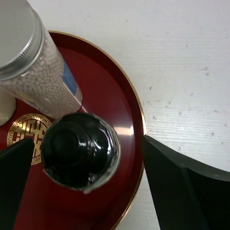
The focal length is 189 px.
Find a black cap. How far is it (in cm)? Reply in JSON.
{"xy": [80, 151], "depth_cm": 11.8}
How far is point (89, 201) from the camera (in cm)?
22.8
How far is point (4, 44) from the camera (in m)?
0.114
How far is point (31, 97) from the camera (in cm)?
16.0
